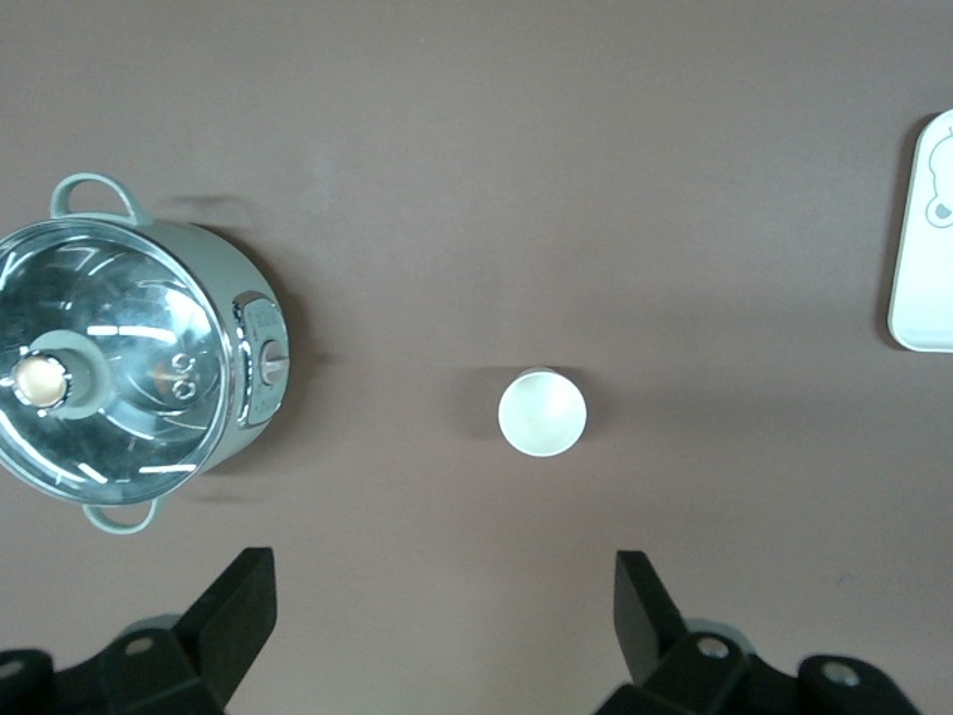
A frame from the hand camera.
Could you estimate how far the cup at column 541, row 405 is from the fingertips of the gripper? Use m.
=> roughly 0.350 metres
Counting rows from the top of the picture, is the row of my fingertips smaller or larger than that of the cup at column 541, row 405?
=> larger
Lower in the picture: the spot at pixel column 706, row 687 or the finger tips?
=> the spot at pixel column 706, row 687
